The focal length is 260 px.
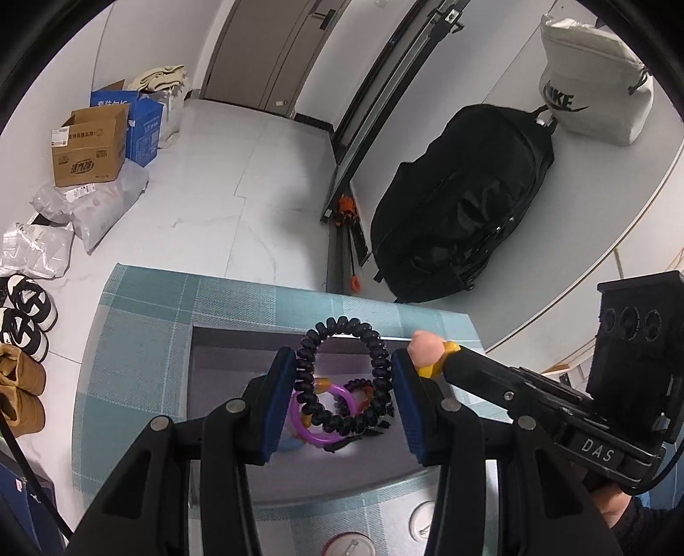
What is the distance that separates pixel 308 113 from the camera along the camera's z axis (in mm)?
1857

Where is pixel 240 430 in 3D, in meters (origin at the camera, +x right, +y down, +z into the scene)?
(-0.031, 0.042, 0.067)

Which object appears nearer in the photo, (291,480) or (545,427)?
(545,427)

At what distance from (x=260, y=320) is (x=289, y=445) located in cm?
10.7

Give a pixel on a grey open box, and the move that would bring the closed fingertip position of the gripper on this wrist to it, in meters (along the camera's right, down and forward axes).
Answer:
[239, 355], offset (-0.066, 0.007, 0.028)

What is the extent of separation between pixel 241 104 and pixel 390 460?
2440 mm

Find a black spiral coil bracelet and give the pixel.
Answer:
[342,377]

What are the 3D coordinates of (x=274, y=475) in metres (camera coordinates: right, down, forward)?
(-0.045, 0.122, 0.140)

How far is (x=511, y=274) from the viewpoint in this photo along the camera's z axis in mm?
428

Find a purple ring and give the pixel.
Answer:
(314, 437)

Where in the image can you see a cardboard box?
(92, 148)

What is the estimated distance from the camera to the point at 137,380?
0.135 meters

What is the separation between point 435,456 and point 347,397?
0.134 meters

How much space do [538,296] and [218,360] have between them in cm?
48.0

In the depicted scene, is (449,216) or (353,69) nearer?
(449,216)

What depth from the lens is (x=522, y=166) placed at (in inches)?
11.90

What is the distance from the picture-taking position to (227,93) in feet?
5.150

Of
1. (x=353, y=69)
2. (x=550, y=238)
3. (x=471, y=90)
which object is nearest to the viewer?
(x=550, y=238)

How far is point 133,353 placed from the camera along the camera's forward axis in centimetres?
14.4

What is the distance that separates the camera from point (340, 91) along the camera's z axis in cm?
171.9

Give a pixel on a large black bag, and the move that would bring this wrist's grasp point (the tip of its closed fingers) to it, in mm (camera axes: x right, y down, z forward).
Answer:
[461,205], offset (198, -176, 255)

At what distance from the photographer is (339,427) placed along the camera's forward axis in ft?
0.332
